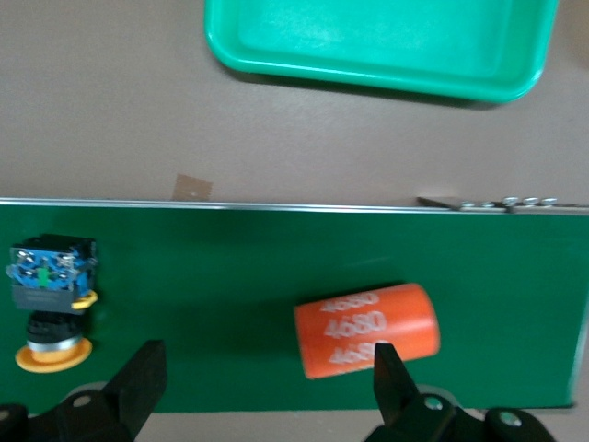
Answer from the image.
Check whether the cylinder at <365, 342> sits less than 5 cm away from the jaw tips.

No

